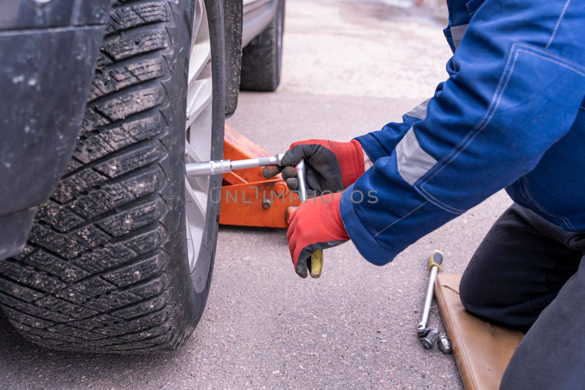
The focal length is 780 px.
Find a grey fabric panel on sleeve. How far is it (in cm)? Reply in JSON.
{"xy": [412, 158], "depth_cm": 100.3}
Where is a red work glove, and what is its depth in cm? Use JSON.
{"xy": [321, 164], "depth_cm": 127.2}
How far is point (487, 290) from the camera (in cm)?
137.0
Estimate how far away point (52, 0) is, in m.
0.849
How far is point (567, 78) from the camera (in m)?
0.939
